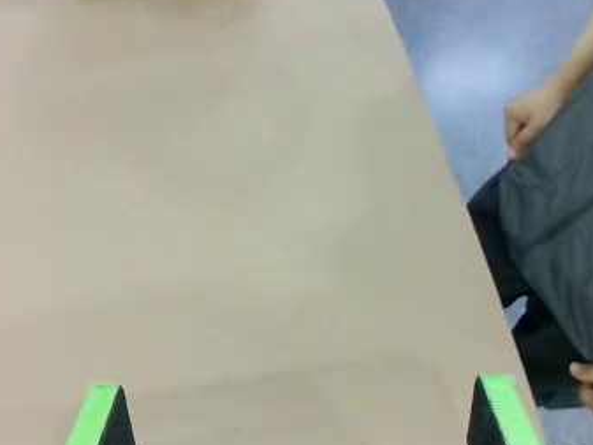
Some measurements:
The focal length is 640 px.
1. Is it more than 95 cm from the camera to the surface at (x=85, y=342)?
Nope
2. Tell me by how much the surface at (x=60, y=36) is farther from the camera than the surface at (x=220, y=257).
11.1 cm
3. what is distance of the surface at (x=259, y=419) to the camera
50.8 cm
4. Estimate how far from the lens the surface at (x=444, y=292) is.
57.6 cm
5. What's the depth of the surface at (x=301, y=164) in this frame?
63.0 cm
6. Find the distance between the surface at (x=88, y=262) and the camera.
56.0 cm
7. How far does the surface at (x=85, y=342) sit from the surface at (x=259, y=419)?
16.2 cm
